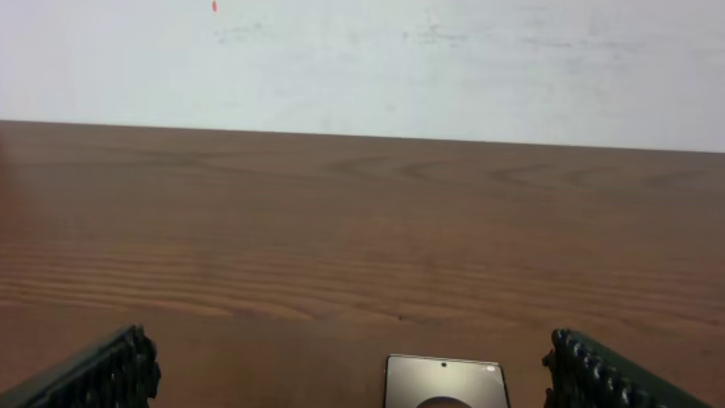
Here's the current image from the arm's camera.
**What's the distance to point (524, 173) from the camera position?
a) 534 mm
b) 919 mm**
a)

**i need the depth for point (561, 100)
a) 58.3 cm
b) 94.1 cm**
a)

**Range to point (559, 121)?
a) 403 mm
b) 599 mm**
b)

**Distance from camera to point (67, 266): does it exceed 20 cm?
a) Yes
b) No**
a)

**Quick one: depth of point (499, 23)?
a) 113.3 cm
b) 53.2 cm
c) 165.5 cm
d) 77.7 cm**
b)

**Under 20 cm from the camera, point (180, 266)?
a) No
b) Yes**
a)

